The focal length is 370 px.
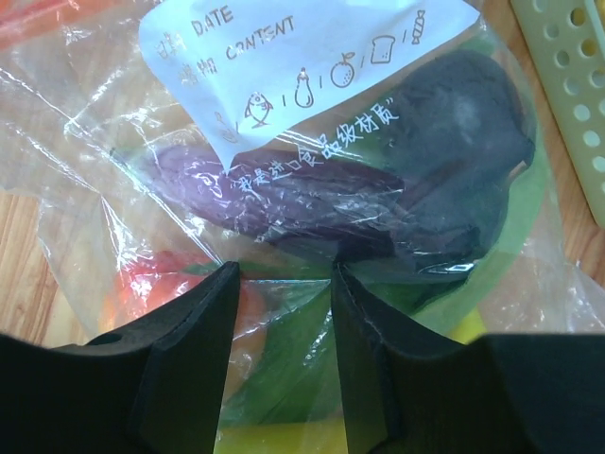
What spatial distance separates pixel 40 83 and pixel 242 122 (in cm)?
13.5

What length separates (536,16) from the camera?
0.600 feet

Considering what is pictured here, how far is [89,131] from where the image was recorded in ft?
0.622

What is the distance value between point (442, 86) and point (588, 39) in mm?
89

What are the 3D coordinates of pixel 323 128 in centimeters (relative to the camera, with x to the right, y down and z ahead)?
(0.8, -3.3, 12.6)

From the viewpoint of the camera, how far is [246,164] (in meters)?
0.130

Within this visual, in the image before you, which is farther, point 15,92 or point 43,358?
point 15,92

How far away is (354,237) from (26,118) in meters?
0.179

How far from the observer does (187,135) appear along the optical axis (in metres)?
0.186

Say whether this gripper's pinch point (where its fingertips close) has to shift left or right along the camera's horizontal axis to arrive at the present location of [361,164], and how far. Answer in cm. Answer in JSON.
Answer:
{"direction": "right", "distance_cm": 2.8}

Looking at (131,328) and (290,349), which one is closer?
(131,328)

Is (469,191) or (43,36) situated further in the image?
(43,36)

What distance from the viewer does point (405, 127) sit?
131 mm

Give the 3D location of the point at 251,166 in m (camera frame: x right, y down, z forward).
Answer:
(-0.017, -0.020, 0.130)

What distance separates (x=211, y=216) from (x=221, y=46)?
0.058m

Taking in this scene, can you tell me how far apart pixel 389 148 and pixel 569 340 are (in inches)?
4.10

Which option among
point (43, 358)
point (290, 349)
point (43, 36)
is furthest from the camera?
point (43, 36)

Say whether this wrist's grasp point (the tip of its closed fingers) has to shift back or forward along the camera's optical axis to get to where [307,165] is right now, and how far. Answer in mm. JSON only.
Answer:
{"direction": "back", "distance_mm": 21}

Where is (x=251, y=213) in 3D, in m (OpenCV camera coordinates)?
(-0.017, -0.004, 0.132)

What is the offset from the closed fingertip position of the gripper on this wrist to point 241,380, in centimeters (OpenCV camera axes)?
(-1.7, 4.4, 0.0)

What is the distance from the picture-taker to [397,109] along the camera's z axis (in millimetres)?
130

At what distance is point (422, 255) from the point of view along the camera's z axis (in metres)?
0.132

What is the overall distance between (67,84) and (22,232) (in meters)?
0.081

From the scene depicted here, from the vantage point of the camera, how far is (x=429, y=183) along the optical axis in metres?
0.131

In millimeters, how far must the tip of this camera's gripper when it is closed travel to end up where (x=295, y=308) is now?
15

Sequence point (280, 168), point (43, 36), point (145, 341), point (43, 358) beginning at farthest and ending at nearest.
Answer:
point (43, 36), point (280, 168), point (145, 341), point (43, 358)

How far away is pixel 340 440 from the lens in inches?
5.93
